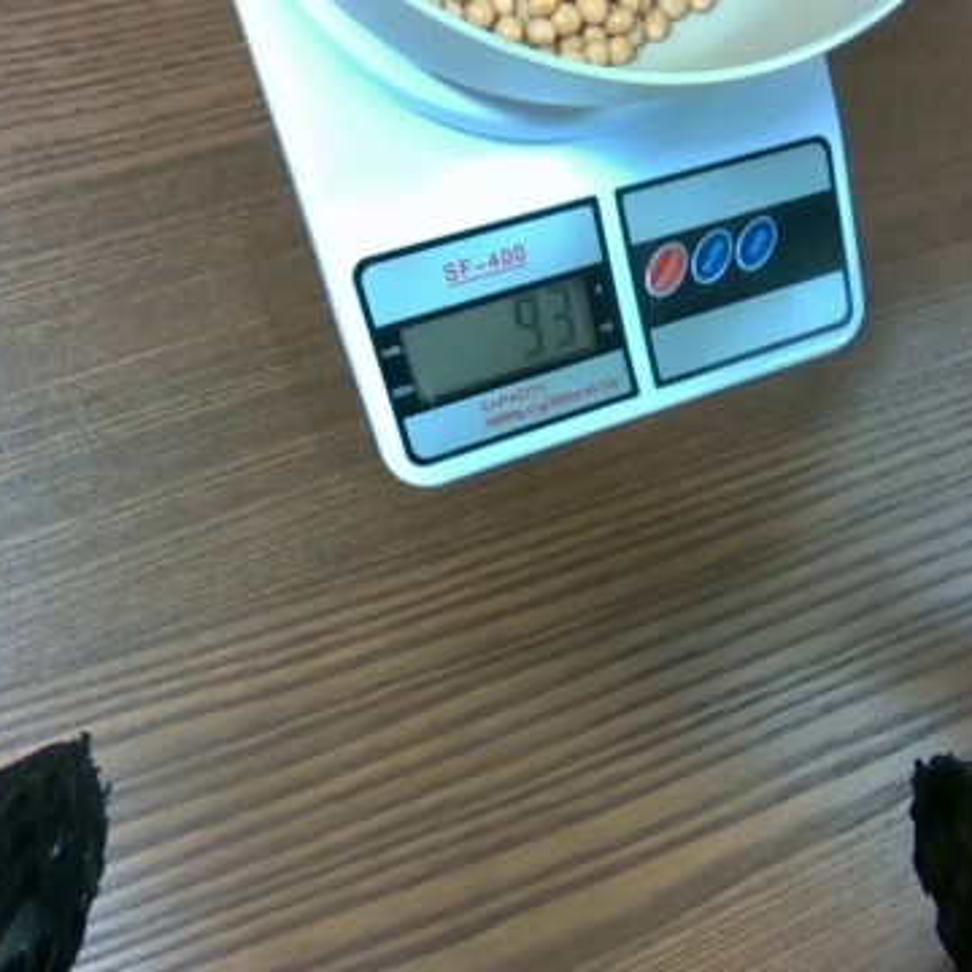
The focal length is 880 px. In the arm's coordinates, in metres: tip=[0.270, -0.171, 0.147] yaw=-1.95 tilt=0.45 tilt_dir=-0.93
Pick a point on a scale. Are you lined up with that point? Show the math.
Scale: pixel (592, 257)
Where the gripper would land: (389, 562)
Gap right in the picture ≈ 0.052 m
Gap up in the picture ≈ 0.085 m
Picture right, in the arm's axes = (cos(yaw), sin(yaw)) = (cos(-1.95), sin(-1.95)) = (-0.370, -0.929)
Picture up, in the arm's axes = (-sin(yaw), cos(yaw)) = (0.929, -0.370)
Move = gap right × picture right + gap up × picture up = 0.052 × (-0.370, -0.929) + 0.085 × (0.929, -0.370) = (0.060, -0.080) m
New position = tip + move = (0.270, -0.171) + (0.060, -0.080) = (0.330, -0.251) m
Length of the move = √(0.060² + (-0.080)²) = 0.100 m
Lined up (within 0.02 m)? 0.100 ≥ 0.02, so no
